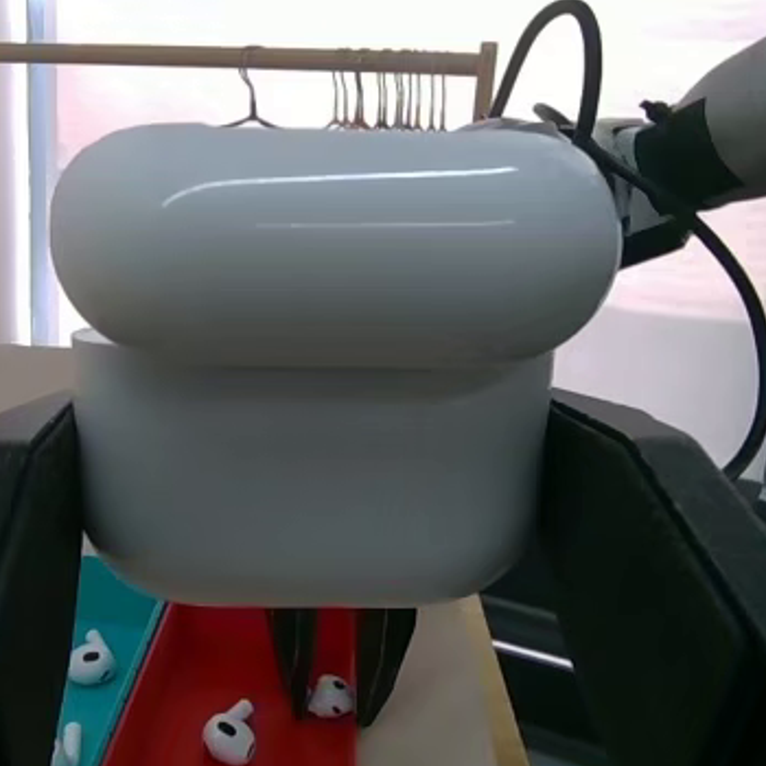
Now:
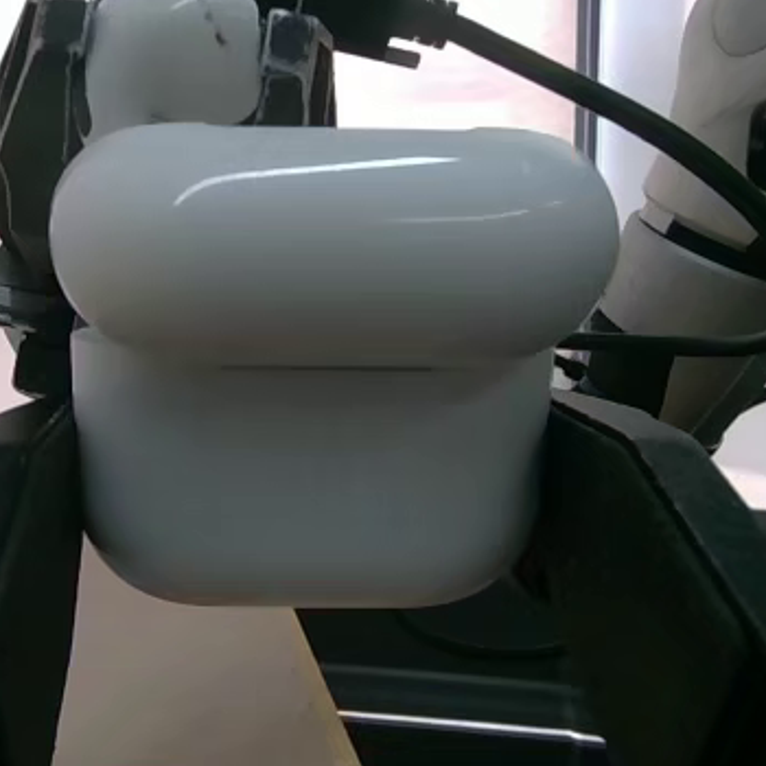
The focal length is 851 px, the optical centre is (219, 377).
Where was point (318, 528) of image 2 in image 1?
moved
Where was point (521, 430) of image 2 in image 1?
on the gripper
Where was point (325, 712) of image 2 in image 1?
hidden
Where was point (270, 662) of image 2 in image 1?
hidden
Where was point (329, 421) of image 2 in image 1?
moved
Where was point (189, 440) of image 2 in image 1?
moved
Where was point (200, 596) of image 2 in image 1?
on the gripper
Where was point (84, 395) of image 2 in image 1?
on the gripper
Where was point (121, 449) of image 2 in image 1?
on the gripper
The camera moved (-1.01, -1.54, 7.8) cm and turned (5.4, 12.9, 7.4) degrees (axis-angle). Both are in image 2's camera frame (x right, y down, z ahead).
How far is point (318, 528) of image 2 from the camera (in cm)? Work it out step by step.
Match in image 1: it moved, so can't triangulate
Estimated depth ≈ 8.6 cm
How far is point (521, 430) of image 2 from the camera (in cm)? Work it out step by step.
Match in image 1: it moves with the camera, so can't triangulate
Estimated depth ≈ 8.5 cm
